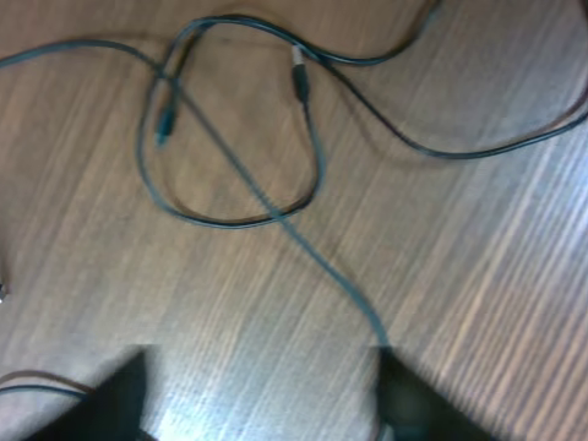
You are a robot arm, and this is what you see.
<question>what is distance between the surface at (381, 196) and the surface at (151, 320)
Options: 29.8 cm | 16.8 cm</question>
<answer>16.8 cm</answer>
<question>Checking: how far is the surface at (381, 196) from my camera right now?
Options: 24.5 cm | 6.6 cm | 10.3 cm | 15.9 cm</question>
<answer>24.5 cm</answer>
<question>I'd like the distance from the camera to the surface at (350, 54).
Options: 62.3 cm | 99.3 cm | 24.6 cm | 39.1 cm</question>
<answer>24.6 cm</answer>
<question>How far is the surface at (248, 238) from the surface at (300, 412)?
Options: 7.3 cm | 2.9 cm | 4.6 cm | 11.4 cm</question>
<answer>11.4 cm</answer>
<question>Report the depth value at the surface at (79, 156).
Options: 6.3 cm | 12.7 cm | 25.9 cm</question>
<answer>25.9 cm</answer>
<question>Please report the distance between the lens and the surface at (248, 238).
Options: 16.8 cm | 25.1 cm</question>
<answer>25.1 cm</answer>
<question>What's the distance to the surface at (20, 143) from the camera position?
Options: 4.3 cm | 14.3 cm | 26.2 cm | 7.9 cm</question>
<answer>26.2 cm</answer>
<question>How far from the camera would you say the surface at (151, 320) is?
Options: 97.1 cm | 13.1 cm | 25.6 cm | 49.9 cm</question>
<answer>25.6 cm</answer>
